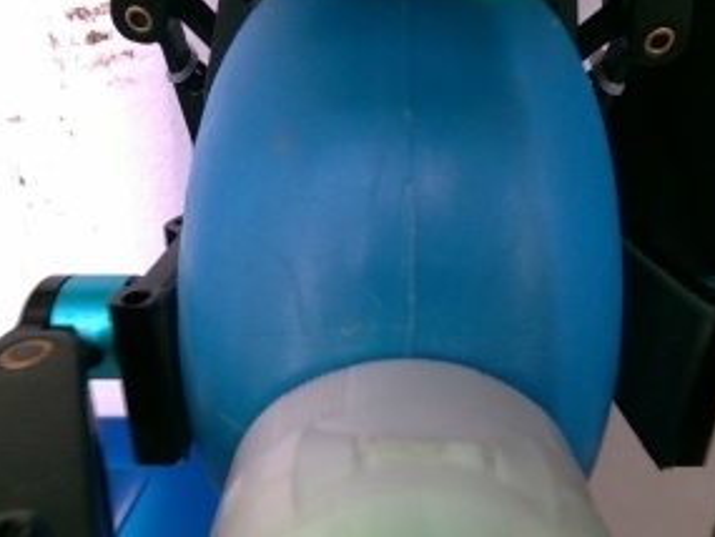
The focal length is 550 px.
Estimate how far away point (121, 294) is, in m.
0.082
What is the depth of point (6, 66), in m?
0.261
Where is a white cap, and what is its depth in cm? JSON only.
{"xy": [405, 447], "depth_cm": 5.3}
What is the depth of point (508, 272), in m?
0.066
